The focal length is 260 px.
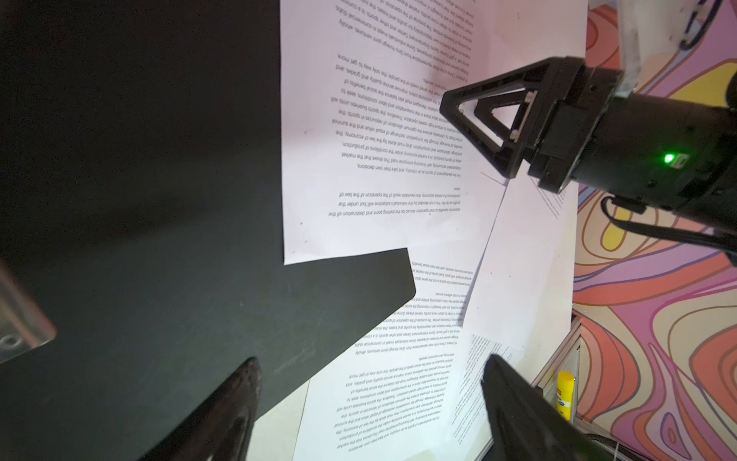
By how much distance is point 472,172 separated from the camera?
27.1cm

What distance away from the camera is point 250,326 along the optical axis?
0.525 feet

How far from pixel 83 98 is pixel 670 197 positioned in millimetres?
302

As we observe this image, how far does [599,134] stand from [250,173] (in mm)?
216

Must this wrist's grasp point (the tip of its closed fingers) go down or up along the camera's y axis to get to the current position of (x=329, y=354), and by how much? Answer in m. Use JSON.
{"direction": "down", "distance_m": 0.041}

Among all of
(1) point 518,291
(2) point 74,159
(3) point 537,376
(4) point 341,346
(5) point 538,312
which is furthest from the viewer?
(3) point 537,376

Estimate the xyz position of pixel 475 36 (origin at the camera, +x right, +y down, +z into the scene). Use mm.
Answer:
(100, -169, 245)

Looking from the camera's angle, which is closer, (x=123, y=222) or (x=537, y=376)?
(x=123, y=222)

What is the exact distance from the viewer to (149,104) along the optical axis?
120 millimetres

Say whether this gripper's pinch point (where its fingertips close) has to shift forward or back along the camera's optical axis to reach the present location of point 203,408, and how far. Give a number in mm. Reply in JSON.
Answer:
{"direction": "back", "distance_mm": 23}

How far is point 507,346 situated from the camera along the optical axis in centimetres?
37.4

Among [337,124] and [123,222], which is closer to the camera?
[123,222]

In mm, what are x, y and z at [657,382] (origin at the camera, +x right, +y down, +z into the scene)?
(555, 285, 496)

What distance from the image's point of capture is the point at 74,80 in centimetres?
10.6

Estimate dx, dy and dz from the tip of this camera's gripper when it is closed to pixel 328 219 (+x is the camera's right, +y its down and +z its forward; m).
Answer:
(-0.029, -0.055, 0.087)

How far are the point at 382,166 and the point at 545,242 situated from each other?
1.107 ft

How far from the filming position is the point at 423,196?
0.233 meters

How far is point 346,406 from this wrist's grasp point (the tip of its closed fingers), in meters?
0.152

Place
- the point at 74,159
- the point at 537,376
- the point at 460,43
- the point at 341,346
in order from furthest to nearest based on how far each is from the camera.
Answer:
the point at 537,376 > the point at 460,43 > the point at 341,346 > the point at 74,159

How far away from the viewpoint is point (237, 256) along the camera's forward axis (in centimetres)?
15.1

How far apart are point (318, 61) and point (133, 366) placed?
0.188 meters

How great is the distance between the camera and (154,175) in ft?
0.409

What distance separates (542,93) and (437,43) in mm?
106

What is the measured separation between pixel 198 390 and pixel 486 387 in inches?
6.14

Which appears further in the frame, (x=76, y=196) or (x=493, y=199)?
(x=493, y=199)

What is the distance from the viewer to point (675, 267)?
429 mm

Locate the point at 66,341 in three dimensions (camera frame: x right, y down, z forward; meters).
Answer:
(-0.135, 0.048, 0.114)
